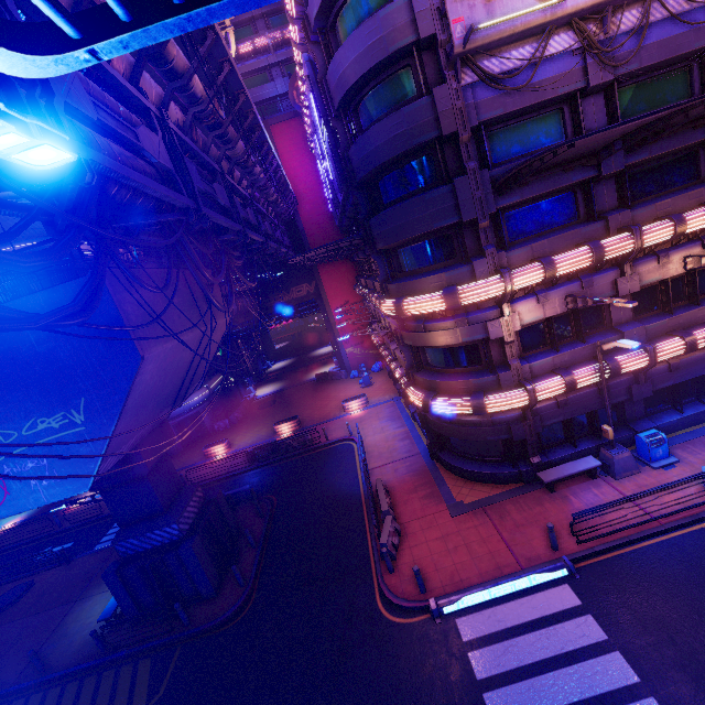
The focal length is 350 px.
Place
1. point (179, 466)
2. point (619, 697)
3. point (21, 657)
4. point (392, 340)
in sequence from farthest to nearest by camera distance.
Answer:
point (179, 466) → point (392, 340) → point (21, 657) → point (619, 697)

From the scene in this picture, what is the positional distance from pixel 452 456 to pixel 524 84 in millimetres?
15700

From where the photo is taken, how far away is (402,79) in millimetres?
12914

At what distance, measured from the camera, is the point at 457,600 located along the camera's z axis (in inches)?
465

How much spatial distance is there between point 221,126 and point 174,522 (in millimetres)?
16008

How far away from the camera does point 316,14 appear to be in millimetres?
13578

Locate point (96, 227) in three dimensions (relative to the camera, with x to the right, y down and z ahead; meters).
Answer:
(-4.06, -1.98, 5.59)

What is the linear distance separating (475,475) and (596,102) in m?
15.9

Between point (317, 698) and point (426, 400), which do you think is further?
point (426, 400)

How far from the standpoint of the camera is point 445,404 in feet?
50.8

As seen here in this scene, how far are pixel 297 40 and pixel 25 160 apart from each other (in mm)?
20926

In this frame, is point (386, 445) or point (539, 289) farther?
point (386, 445)

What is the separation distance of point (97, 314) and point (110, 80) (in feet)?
19.5

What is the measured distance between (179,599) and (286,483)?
8376mm

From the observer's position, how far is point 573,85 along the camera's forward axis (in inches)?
490

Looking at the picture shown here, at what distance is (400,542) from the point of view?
48.9 ft

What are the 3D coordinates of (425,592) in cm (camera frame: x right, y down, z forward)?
(258, 844, 1242)

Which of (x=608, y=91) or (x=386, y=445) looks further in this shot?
(x=386, y=445)

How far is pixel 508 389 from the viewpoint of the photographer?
14602 millimetres

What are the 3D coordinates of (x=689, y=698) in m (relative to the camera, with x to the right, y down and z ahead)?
(7.79, 8.02, 8.16)

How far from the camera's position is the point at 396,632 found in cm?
1164

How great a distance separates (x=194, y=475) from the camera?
90.5 feet

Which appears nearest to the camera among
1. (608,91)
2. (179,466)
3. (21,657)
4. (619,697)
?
(619,697)
